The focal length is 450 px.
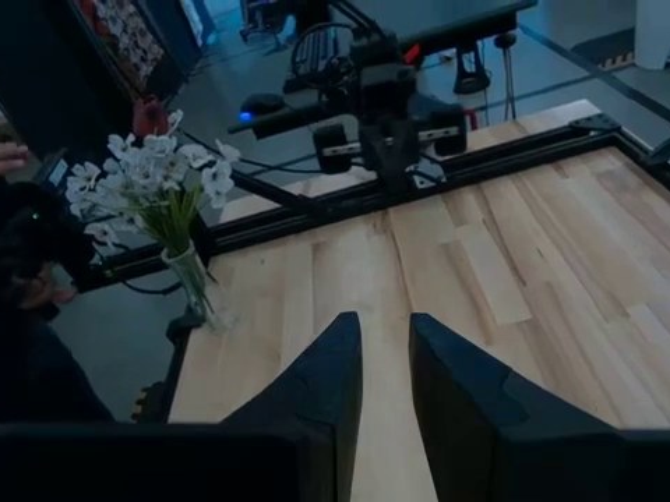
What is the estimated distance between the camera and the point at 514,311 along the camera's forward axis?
0.55 metres

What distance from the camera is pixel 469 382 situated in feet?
0.23

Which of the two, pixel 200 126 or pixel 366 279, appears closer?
pixel 366 279

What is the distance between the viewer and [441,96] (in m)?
3.02

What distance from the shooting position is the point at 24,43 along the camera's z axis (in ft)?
9.65

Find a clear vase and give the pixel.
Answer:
(194, 285)

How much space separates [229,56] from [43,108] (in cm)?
269.8

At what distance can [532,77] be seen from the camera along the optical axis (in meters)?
2.95

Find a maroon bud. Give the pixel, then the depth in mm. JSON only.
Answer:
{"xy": [148, 115], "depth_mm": 519}

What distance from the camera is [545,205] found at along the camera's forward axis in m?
0.68

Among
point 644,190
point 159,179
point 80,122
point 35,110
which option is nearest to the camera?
point 159,179

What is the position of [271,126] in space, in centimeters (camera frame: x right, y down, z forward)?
(-15.8, -31.2, 113.9)

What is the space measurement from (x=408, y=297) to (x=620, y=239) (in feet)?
0.94

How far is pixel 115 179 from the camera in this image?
1.617ft

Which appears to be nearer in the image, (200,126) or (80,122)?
(80,122)

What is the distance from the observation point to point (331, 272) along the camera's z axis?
70.7 centimetres

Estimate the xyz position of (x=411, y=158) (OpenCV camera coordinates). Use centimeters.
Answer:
(9.5, -11.6, 56.8)

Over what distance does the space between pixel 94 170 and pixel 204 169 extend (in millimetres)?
124

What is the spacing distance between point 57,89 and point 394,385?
3505 mm
